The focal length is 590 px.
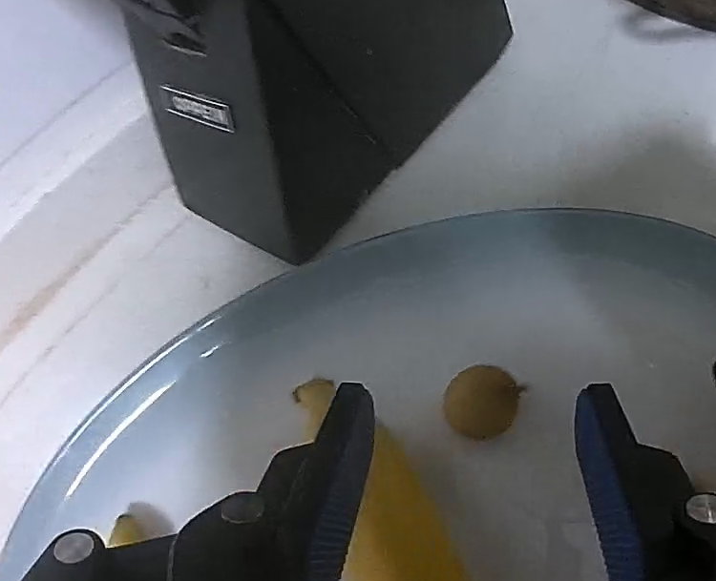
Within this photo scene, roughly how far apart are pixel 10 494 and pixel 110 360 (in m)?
0.078

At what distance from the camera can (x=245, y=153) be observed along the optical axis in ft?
0.665

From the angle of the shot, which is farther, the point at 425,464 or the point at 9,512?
the point at 9,512

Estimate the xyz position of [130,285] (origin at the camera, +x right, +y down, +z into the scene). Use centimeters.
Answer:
(-10.7, -0.1, 25.9)

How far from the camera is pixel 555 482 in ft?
0.540

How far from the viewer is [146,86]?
0.721 ft

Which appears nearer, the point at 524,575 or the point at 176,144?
the point at 524,575

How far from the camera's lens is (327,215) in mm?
233

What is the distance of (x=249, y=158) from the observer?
0.204 metres

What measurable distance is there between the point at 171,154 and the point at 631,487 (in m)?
0.224

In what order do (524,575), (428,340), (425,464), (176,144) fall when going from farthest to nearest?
1. (176,144)
2. (428,340)
3. (425,464)
4. (524,575)

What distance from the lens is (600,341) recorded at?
0.608 ft

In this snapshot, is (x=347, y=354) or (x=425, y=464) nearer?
(x=425, y=464)

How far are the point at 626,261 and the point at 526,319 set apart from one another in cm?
4.0

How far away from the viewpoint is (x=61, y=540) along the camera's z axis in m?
0.078

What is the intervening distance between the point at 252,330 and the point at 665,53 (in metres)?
0.261

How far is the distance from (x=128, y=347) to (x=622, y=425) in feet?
0.671

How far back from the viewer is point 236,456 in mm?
192

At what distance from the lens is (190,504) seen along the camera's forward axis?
0.187m

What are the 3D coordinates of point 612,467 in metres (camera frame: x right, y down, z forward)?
(0.040, 0.030, 0.086)

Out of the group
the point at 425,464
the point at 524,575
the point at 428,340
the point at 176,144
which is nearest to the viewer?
the point at 524,575

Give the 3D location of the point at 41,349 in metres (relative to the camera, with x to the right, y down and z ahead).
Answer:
(-0.153, 0.030, 0.251)

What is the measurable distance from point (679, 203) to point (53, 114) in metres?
0.281
